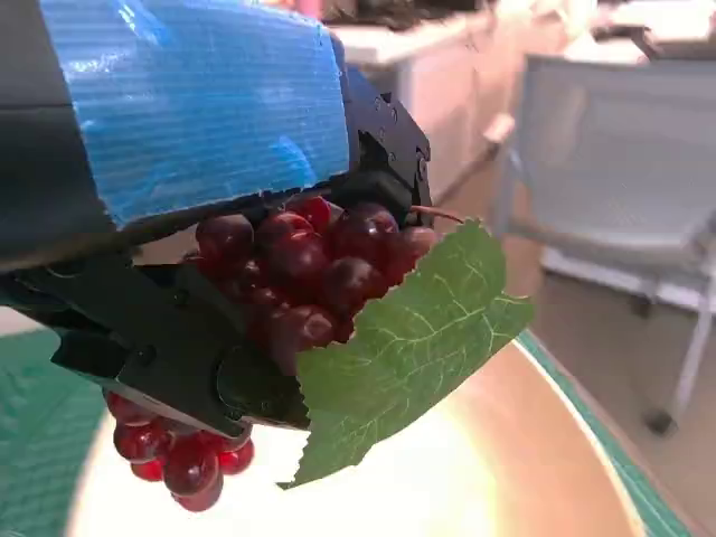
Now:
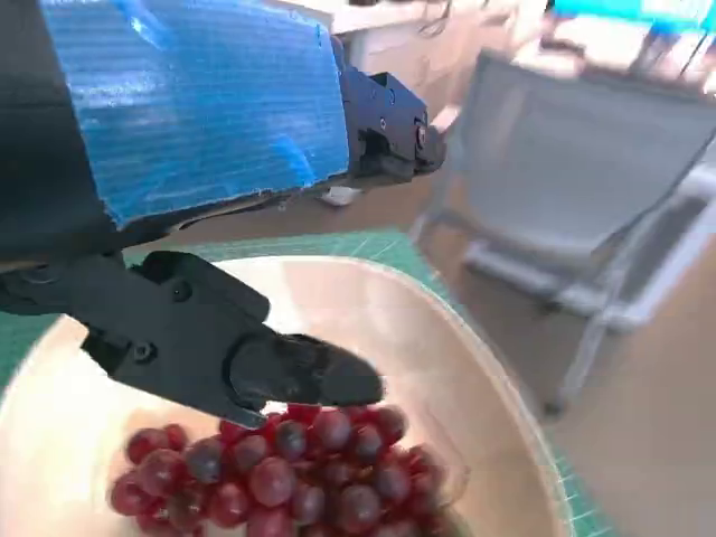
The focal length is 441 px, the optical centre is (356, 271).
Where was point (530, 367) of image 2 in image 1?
[629, 377]
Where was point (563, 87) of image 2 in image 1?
[626, 75]
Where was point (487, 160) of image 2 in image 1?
[550, 163]
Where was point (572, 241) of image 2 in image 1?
[658, 236]
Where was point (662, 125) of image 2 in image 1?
out of view
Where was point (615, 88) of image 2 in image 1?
[687, 67]
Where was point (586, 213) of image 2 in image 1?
[671, 204]
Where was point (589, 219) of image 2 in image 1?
[675, 211]
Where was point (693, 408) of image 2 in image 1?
out of view
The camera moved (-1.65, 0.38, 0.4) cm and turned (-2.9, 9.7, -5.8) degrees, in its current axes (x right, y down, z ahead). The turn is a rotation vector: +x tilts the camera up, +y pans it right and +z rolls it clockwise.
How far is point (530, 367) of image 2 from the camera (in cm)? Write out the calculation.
Match in image 1: (629, 377)
Lens distortion: small
Without the rotation = (629, 377) rotated by (2.9, -9.7, 5.8) degrees = (523, 367)
Disparity in x = 523 - 530 = -7 px, too small to triangulate
Depth by eye ≈ 135.8 cm
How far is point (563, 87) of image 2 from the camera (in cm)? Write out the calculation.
Match in image 1: (626, 75)
Lens distortion: small
Without the rotation = (626, 75) rotated by (2.9, -9.7, 5.8) degrees = (554, 89)
Disparity in x = 554 - 563 = -9 px, too small to triangulate
Depth by eye ≈ 88.6 cm
